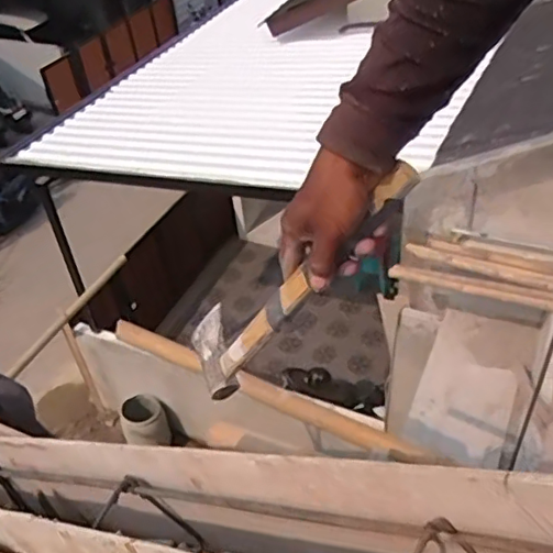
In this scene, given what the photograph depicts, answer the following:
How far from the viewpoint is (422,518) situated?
0.42 m

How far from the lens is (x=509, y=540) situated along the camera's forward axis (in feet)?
1.29

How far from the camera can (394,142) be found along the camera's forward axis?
19.46 inches

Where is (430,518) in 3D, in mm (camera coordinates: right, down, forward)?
(105, 165, 418)

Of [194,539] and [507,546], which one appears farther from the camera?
[194,539]

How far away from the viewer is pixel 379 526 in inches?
17.53

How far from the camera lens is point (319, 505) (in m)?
0.48

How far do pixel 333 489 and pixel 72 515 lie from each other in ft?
1.43

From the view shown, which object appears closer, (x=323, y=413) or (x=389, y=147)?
(x=389, y=147)

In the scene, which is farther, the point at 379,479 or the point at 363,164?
the point at 363,164

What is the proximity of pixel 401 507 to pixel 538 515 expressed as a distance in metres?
0.09

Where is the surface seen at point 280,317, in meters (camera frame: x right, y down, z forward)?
(0.004, 0.039, 0.600)

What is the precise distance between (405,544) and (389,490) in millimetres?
43

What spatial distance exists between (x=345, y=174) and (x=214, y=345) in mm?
268

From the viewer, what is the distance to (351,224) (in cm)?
51.9

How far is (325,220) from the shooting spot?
19.96 inches

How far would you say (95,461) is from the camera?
2.104ft

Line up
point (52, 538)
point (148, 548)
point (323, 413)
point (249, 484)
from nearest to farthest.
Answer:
point (148, 548) < point (249, 484) < point (52, 538) < point (323, 413)

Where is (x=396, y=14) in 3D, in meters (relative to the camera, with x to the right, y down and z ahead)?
(0.089, -0.195, 0.466)

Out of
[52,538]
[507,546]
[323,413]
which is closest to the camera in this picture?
[507,546]

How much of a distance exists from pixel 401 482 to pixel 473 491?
1.97 inches

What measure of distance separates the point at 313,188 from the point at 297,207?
0.03 m

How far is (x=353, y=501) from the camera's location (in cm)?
45.4
